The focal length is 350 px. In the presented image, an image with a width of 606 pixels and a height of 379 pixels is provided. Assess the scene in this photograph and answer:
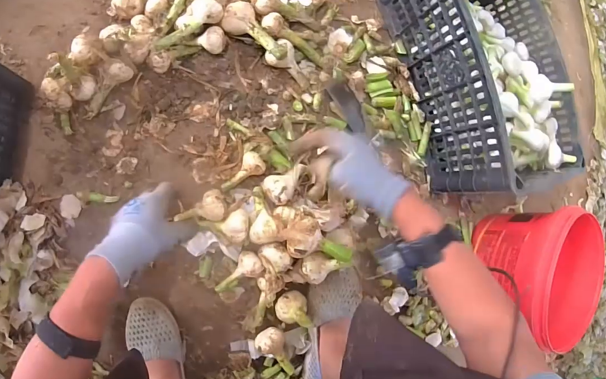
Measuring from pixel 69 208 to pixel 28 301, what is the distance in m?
0.179

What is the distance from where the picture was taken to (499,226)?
0.641m

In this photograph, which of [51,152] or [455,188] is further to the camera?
[455,188]

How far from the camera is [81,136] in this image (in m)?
0.502

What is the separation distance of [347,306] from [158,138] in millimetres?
428

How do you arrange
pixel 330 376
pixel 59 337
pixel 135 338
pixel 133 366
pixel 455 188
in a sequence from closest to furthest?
1. pixel 59 337
2. pixel 133 366
3. pixel 135 338
4. pixel 330 376
5. pixel 455 188

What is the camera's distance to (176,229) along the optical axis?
1.187 ft

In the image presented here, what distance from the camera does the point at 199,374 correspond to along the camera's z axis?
0.527 m

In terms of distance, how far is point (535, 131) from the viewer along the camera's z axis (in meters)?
0.540

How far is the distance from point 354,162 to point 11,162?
0.584 m

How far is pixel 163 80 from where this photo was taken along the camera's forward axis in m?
0.536

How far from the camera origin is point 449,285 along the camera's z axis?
368mm

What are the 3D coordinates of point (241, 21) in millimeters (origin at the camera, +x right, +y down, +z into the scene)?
(-89, -281, 520)

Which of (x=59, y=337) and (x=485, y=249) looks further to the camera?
(x=485, y=249)

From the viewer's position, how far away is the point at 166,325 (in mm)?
476

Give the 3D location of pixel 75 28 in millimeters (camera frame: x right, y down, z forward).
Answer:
(-408, -325, 499)

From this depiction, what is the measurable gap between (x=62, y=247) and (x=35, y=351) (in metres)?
0.300

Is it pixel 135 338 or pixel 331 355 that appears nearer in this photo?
pixel 135 338

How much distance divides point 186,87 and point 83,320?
414 millimetres

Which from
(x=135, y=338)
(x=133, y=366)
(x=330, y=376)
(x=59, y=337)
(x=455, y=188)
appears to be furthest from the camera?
(x=455, y=188)

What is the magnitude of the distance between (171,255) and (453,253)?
16.70 inches

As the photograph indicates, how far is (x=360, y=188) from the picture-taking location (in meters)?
0.410

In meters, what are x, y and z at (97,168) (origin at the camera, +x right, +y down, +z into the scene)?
(-0.338, -0.041, 0.500)
